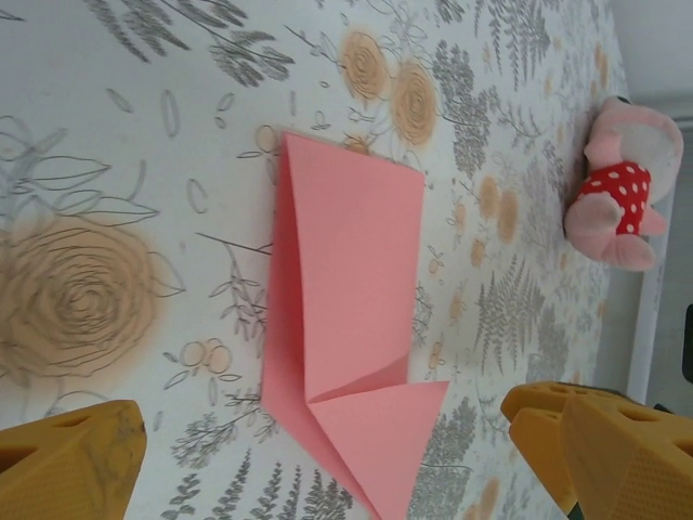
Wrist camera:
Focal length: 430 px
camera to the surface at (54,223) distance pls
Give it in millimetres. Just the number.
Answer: 104
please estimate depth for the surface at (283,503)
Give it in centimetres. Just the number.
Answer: 17.3
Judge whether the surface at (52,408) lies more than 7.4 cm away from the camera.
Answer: Yes
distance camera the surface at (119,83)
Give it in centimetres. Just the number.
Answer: 11.2
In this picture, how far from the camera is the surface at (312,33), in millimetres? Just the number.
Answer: 159
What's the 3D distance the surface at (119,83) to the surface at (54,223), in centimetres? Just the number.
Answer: 4.0
